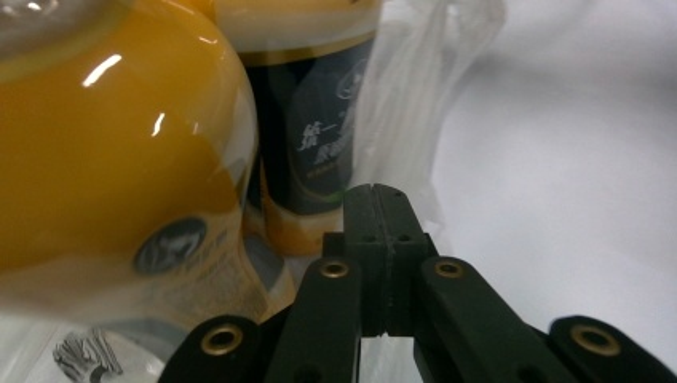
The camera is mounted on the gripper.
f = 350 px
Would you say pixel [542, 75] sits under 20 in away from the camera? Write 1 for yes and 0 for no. 1
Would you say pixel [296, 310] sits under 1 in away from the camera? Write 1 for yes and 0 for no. 0
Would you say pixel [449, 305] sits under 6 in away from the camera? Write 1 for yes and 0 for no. 1
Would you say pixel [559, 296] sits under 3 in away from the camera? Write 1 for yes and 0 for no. 0
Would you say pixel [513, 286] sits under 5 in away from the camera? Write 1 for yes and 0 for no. 0
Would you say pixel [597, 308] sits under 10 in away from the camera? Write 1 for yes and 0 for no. 1
